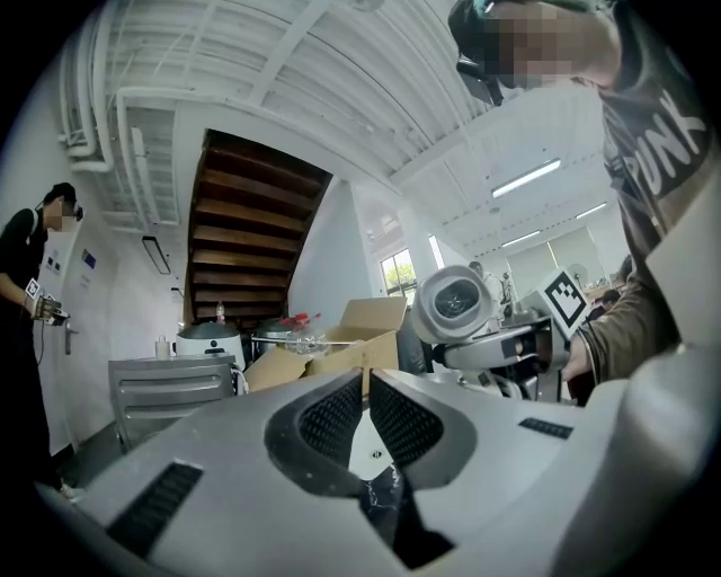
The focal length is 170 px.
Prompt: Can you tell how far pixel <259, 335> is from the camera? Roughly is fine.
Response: Close to 149 centimeters.

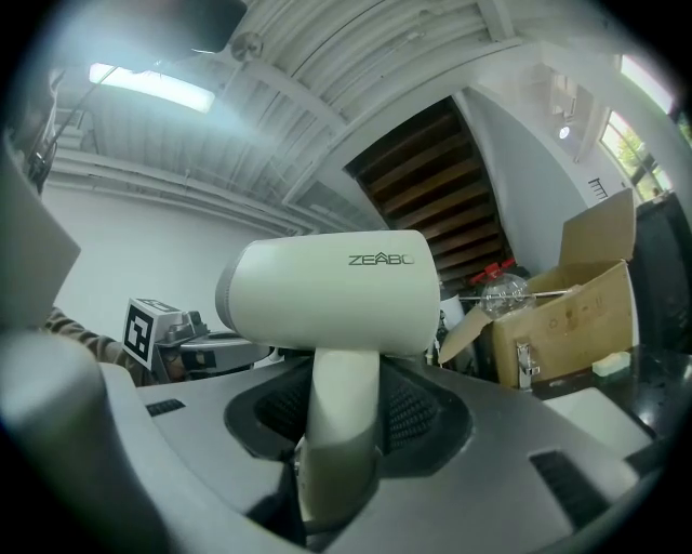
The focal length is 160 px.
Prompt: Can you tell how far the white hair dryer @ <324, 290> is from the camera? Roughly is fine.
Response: Close to 8 centimeters.

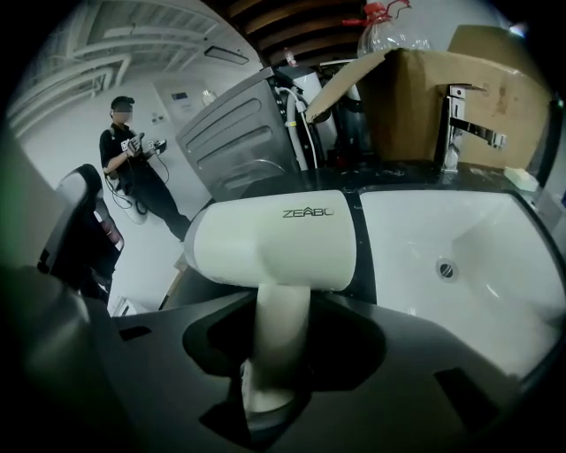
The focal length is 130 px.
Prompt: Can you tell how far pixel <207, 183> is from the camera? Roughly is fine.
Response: Close to 62 centimeters.

